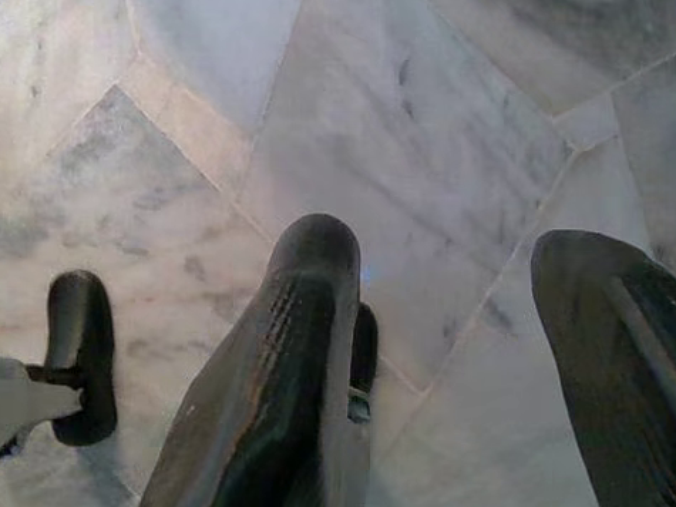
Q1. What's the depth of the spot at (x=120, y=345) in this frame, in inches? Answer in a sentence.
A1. From the lens, the spot at (x=120, y=345) is about 27.2 in away.

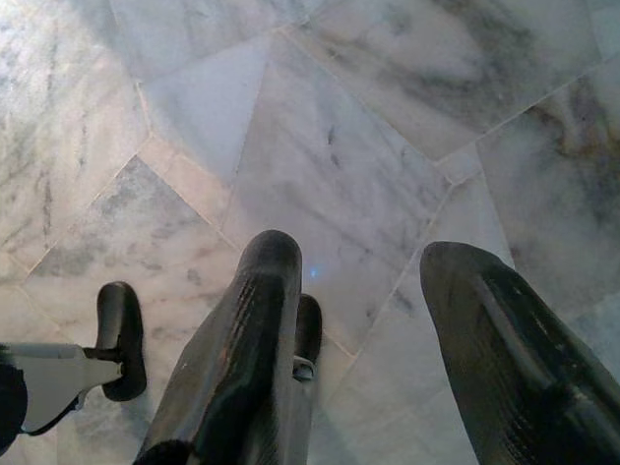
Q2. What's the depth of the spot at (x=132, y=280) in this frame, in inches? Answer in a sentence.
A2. From the lens, the spot at (x=132, y=280) is about 26.8 in away.

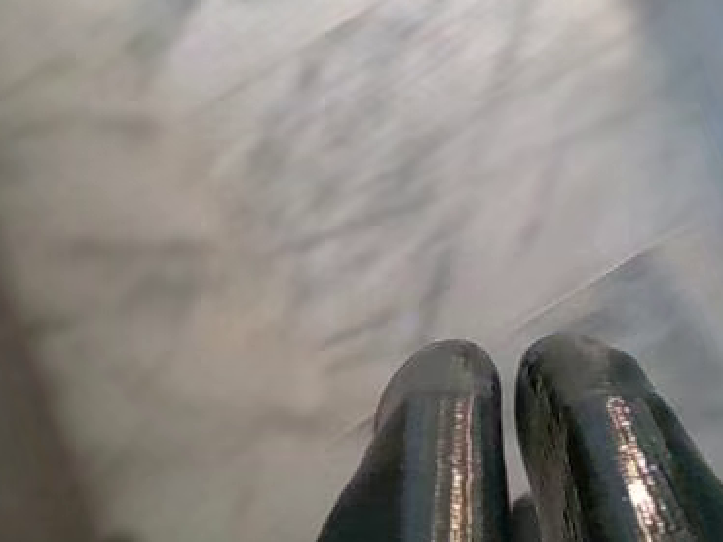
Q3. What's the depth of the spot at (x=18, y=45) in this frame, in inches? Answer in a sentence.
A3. From the lens, the spot at (x=18, y=45) is about 35.0 in away.

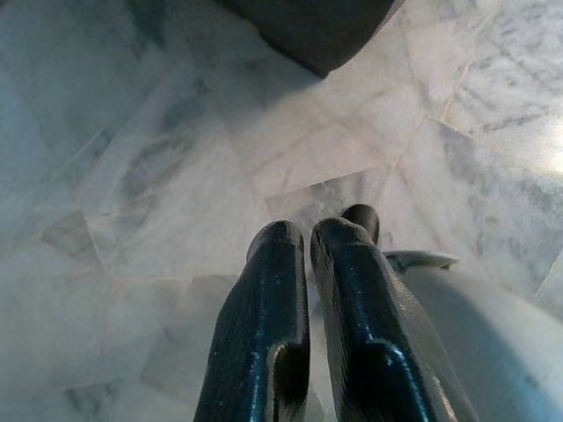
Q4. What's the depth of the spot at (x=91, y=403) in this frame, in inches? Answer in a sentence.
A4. From the lens, the spot at (x=91, y=403) is about 26.5 in away.

